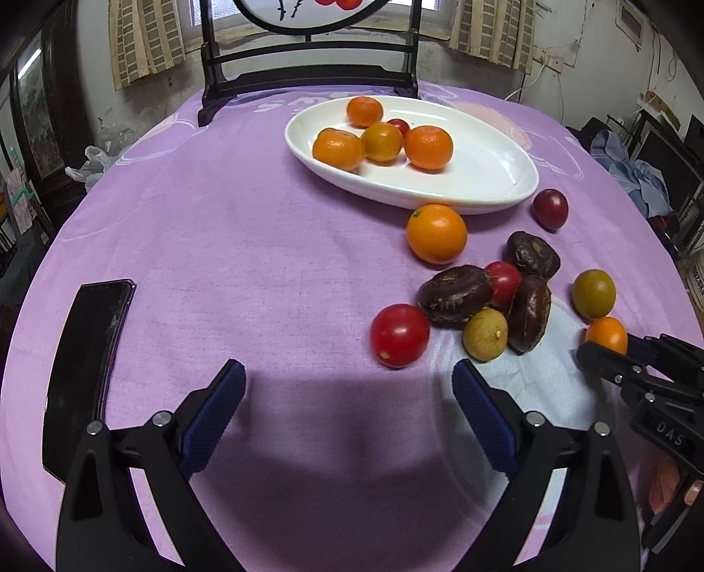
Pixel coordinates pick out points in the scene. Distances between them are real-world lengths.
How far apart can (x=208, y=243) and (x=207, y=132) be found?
9.43 inches

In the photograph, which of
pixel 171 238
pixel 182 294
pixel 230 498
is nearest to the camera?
pixel 230 498

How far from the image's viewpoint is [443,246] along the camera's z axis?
0.15m

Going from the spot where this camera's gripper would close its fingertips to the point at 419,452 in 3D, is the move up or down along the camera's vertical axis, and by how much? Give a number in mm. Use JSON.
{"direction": "down", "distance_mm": 41}

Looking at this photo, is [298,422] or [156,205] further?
[156,205]

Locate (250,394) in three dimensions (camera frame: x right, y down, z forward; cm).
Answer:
(-4.9, 5.2, 12.1)

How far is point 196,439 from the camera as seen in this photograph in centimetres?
6.4

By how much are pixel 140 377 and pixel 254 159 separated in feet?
0.72

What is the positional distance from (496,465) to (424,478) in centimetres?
4.9

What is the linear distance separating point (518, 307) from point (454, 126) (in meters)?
0.28

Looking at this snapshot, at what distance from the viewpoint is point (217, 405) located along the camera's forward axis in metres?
0.08

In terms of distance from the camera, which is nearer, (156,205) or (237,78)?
(156,205)

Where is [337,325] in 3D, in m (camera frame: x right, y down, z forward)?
(-0.006, 0.019, 0.144)

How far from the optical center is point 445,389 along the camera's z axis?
0.411 feet

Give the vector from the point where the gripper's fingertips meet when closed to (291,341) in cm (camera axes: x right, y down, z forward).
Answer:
(-2.9, -0.8, 0.8)

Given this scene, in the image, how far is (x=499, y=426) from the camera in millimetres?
68

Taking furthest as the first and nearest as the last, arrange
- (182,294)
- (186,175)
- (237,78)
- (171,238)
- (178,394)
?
(237,78) > (186,175) > (171,238) > (182,294) > (178,394)

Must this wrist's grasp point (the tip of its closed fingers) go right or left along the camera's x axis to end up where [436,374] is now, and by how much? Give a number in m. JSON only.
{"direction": "right", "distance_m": 0.046}

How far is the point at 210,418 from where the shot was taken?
77 mm

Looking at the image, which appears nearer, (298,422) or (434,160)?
(298,422)

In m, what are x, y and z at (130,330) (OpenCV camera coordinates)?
(-0.143, 0.026, 0.134)

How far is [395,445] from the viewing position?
0.11m

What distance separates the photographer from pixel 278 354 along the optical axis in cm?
13.3

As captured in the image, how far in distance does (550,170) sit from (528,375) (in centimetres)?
31.1

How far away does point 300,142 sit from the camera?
0.734ft

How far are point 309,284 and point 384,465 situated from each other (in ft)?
0.35

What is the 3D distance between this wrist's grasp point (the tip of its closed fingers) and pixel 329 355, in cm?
1.0
